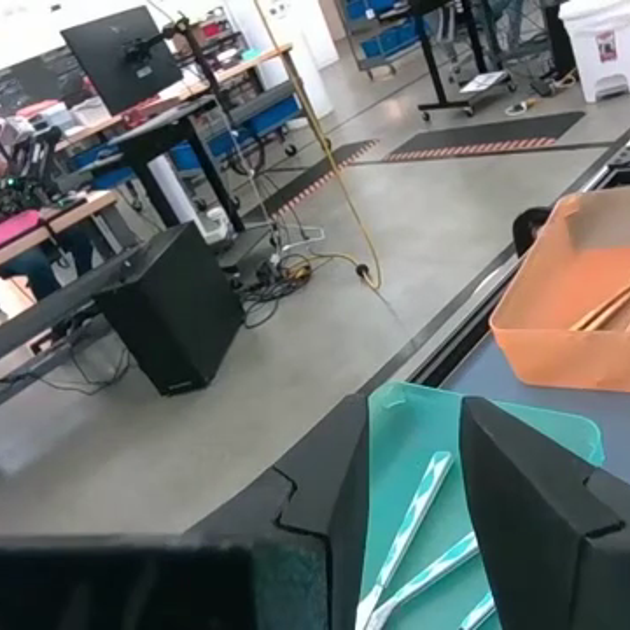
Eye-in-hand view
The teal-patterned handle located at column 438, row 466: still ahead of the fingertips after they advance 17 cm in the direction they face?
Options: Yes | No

Yes

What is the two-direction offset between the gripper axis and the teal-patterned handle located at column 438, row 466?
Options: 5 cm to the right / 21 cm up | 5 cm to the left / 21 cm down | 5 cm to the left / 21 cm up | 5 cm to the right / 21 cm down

5 cm to the right / 21 cm down

